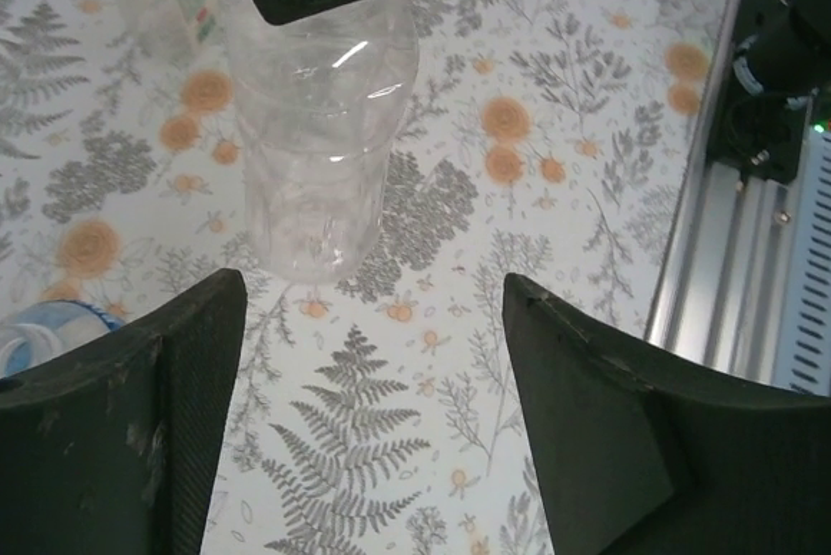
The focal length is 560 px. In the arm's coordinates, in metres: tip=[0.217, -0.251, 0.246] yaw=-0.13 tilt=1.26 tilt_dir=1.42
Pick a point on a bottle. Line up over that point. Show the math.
Bottle: pixel (323, 155)
Spot straight below the gripper: (354, 378)
Error right in the image ≈ -0.016 m
Error up in the image ≈ 0.050 m
Image right, in the arm's axes = (cos(yaw), sin(yaw)) = (cos(-0.13), sin(-0.13)) = (0.992, -0.130)
Image up, in the arm's axes = (-sin(yaw), cos(yaw)) = (0.130, 0.992)
Move = error right × image right + error up × image up = -0.016 × (0.992, -0.130) + 0.050 × (0.130, 0.992) = (-0.009, 0.052) m
New position = tip + move = (0.217, -0.251) + (-0.009, 0.052) = (0.208, -0.199) m
Distance to move = √((-0.009)² + 0.052²) = 0.053 m
Already lined up (within 0.02 m)? 0.053 ≥ 0.02, so no
